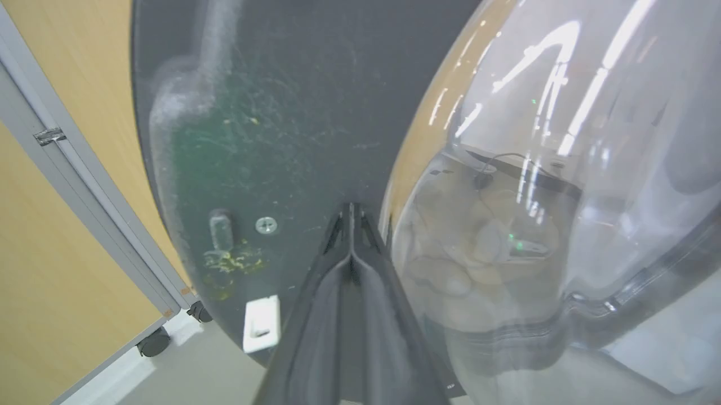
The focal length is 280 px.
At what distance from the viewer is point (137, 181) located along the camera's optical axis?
390mm

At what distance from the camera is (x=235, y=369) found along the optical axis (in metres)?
0.576

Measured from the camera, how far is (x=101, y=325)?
46.7 cm

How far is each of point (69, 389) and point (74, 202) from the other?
1.371ft

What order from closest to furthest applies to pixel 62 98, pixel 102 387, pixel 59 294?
pixel 62 98
pixel 59 294
pixel 102 387

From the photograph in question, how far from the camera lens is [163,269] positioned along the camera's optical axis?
0.484 meters

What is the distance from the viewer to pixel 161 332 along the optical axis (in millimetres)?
568

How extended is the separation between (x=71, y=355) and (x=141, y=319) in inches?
4.81

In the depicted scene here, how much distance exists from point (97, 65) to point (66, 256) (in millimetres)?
288

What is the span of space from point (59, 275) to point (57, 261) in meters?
0.026

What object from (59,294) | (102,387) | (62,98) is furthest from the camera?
(102,387)

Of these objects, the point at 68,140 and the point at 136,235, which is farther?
the point at 136,235

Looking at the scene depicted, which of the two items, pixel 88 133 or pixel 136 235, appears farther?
pixel 136 235

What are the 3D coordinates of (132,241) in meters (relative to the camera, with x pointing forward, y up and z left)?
(0.429, -0.073, 0.360)

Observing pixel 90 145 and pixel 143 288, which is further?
pixel 143 288

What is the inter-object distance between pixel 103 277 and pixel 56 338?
0.470ft

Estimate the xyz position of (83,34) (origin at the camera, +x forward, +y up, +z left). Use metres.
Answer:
(0.288, 0.181, 0.308)

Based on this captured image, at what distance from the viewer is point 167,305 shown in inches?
20.60

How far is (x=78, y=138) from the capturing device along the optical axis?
0.332 m

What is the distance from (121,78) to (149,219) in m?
0.211

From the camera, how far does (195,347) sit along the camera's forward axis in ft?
2.016

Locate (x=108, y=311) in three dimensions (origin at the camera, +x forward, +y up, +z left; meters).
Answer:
(0.462, -0.204, 0.437)

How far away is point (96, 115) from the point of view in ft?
1.079
